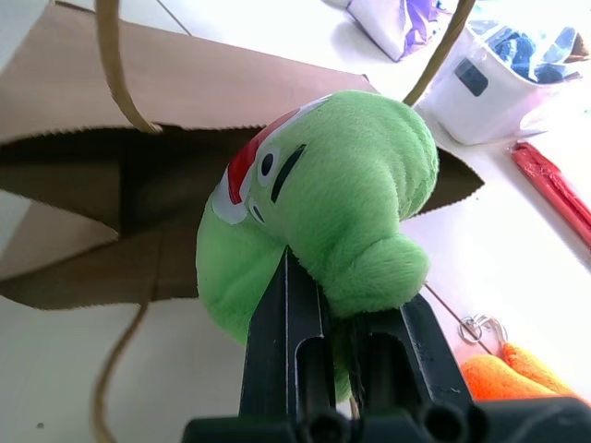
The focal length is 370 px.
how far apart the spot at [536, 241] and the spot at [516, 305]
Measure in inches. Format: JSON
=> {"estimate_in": 4.3}
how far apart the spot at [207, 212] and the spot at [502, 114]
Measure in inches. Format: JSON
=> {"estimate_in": 16.9}
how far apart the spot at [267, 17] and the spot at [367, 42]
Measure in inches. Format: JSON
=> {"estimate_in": 5.6}
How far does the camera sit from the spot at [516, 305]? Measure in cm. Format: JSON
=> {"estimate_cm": 32.0}
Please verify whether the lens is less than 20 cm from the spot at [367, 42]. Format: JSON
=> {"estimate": false}
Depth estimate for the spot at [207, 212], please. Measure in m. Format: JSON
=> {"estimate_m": 0.139}
